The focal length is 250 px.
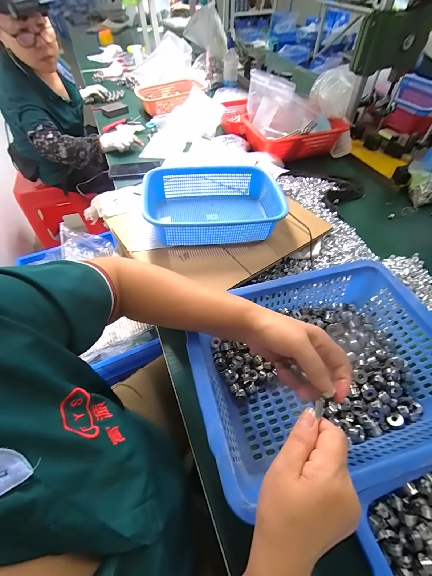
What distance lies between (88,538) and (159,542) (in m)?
0.087

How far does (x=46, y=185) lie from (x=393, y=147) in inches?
59.27

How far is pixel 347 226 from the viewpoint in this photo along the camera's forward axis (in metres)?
0.629

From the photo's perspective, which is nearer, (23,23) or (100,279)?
(100,279)

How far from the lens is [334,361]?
285mm

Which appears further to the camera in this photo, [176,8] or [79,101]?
[176,8]

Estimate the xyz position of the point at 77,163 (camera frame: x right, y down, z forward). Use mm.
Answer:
(-525, -469, 934)

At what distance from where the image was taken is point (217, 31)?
1118 millimetres

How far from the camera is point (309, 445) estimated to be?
22.4cm

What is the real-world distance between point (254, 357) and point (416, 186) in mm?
700

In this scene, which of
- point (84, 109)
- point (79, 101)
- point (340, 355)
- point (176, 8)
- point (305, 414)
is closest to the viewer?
point (305, 414)

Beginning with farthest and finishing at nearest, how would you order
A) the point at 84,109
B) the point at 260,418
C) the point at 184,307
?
the point at 84,109 → the point at 260,418 → the point at 184,307

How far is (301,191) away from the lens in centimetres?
69.7

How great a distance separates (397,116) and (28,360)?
48.38 inches

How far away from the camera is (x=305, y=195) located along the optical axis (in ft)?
2.257

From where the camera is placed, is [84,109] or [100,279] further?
[84,109]

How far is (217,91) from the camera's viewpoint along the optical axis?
112.6cm

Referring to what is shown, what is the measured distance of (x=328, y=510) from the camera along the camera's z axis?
190mm

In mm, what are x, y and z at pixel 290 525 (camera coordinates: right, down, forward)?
(58, 184, 191)

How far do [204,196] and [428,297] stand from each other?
21.16 inches

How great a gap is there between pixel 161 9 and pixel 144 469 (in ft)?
9.363

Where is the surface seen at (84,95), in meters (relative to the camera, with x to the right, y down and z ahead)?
(-0.635, -0.930, 1.193)

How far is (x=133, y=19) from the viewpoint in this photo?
1829mm
